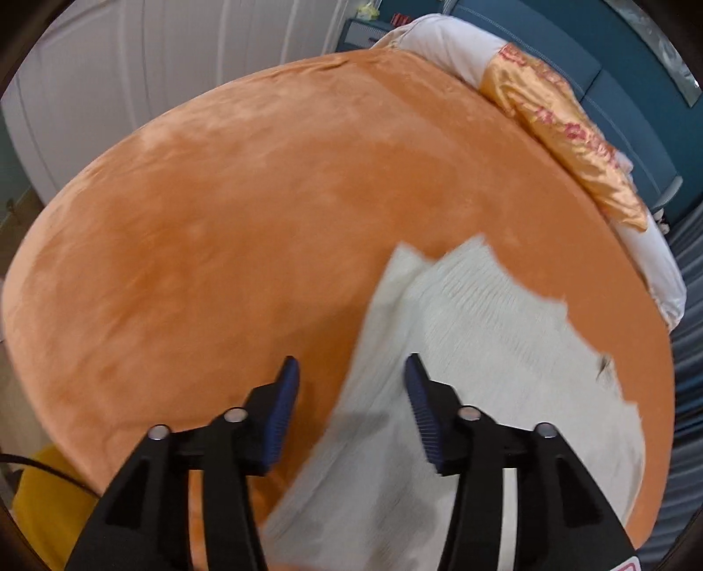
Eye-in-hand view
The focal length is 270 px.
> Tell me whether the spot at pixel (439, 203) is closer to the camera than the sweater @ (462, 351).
no
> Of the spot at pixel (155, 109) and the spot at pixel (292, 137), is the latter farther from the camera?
no
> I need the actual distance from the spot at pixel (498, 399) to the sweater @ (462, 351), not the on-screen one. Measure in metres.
0.048 m
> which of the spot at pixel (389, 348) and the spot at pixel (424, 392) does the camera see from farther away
the spot at pixel (389, 348)
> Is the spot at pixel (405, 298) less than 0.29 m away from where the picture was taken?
yes
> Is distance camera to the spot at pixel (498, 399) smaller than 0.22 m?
yes
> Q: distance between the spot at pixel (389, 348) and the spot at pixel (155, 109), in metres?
1.043 m
